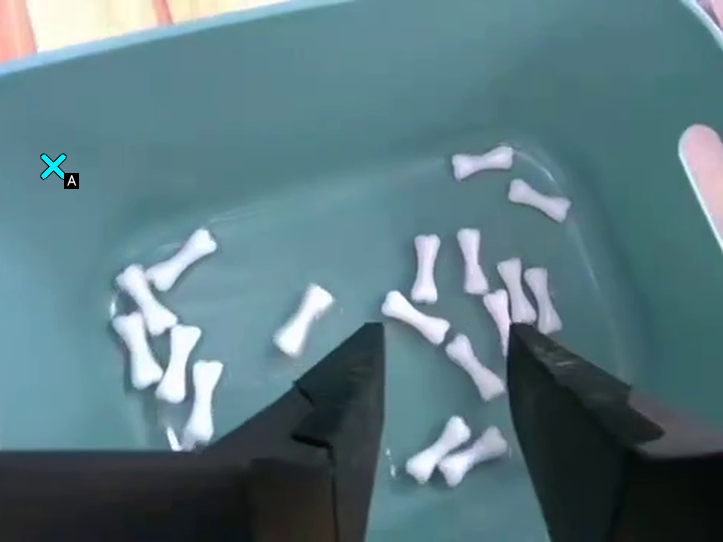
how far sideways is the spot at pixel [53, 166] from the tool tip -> 0.097 meters to the left
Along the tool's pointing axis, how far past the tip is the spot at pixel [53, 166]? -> 0.024 meters
